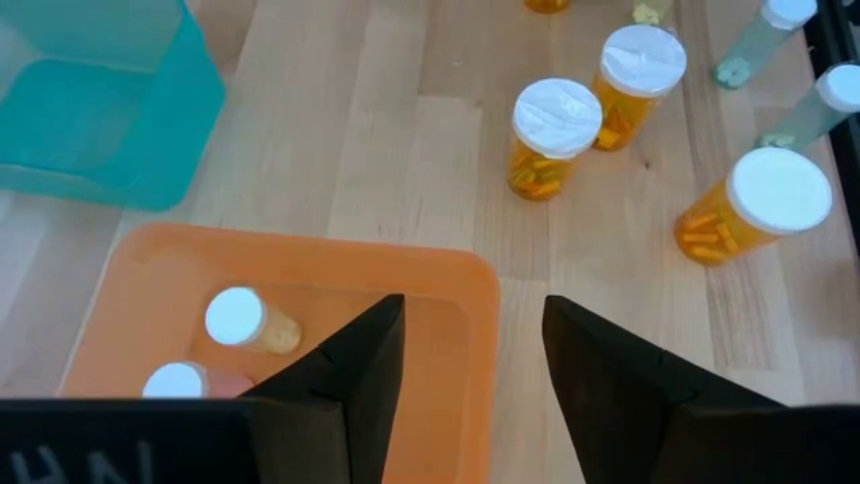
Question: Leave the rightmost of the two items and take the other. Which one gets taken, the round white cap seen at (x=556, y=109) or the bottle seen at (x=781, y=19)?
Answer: the round white cap

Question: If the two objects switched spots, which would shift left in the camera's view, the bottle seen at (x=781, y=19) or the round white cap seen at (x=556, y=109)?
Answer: the bottle

